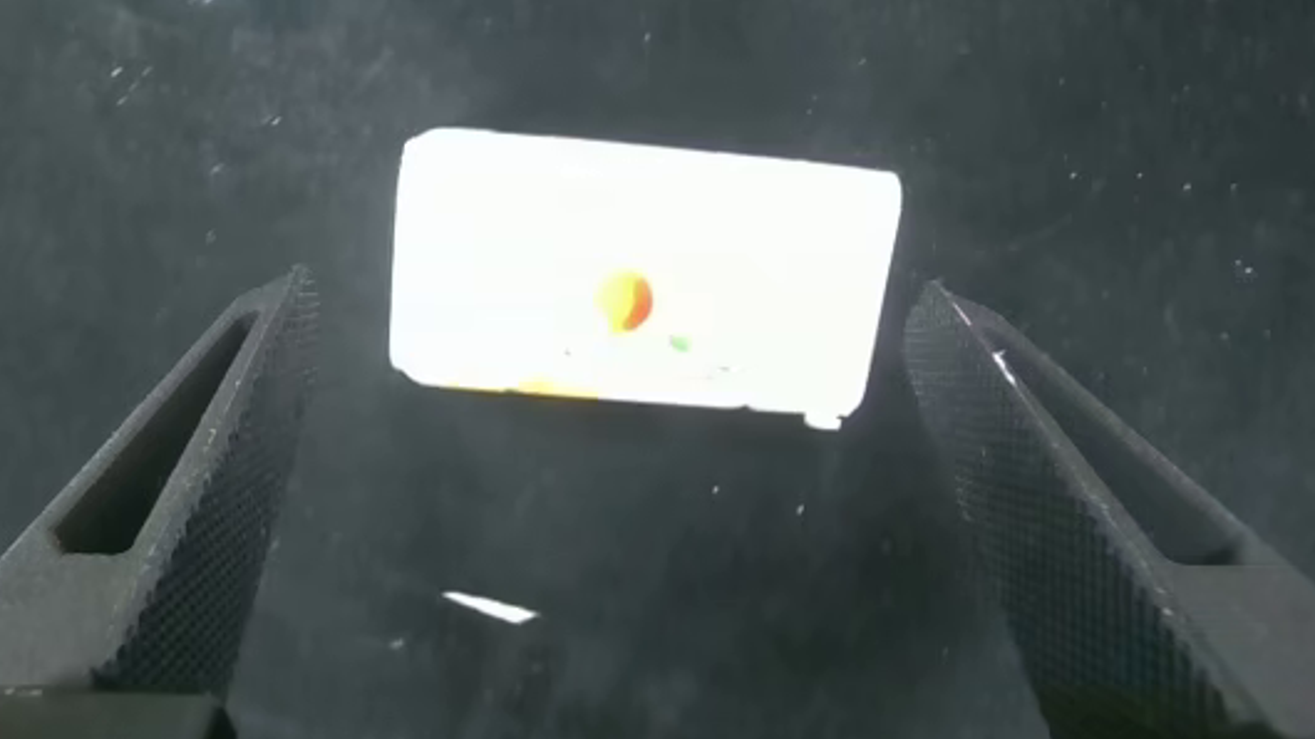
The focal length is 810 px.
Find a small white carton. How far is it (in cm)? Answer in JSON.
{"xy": [646, 271], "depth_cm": 12.7}
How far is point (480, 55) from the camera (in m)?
0.16
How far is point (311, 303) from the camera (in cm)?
12.2
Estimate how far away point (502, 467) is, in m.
0.18
